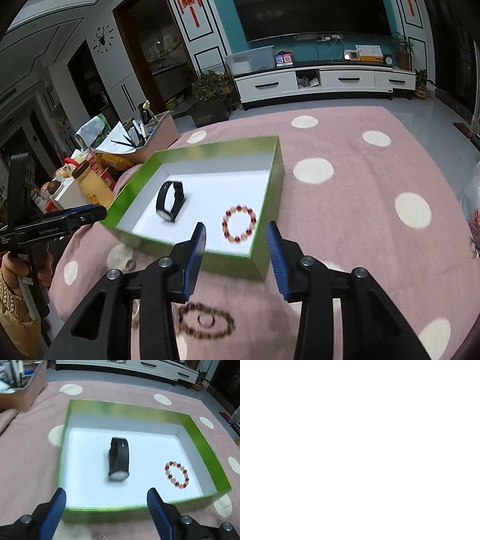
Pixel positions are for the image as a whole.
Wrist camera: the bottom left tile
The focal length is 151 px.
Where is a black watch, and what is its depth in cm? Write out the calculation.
Pixel: (119, 458)
Edge pixels: (118, 437), (118, 481)
Apparent size = 481 − 437 = 44 px
Real size ≈ 7.2 cm
Distance from the camera = focal length × real size / apparent size = 151 × 7.2 / 44 = 24.7 cm
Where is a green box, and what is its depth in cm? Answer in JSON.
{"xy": [138, 509], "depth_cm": 15.4}
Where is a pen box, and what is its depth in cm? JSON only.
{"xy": [25, 376], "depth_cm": 31.0}
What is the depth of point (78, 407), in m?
0.280
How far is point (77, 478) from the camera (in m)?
0.243
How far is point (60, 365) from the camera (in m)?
1.545
